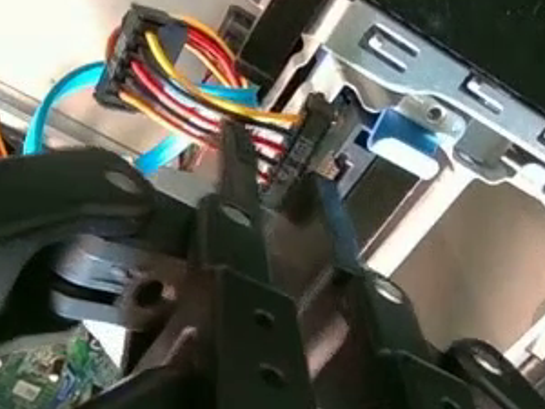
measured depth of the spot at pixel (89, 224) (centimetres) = 10
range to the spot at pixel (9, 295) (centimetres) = 10
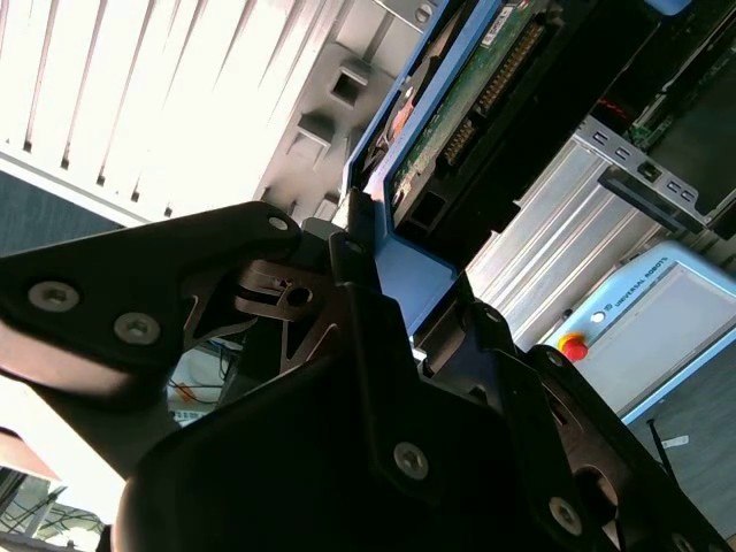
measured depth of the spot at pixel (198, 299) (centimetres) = 9
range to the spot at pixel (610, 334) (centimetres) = 59
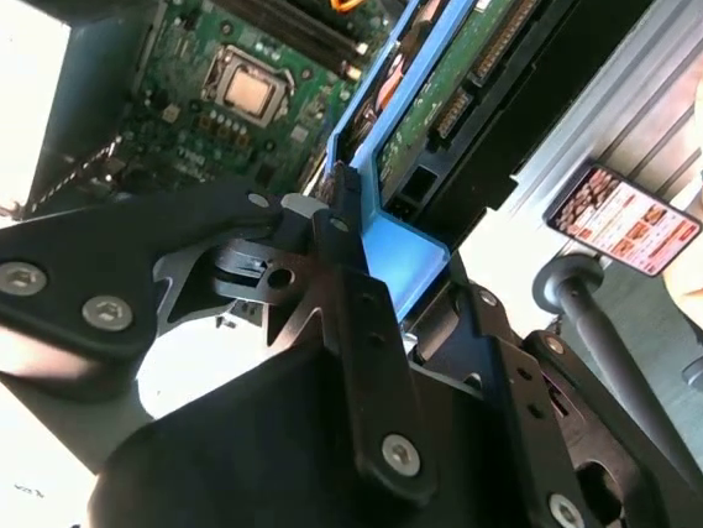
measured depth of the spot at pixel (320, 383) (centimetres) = 8
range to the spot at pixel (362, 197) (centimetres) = 14
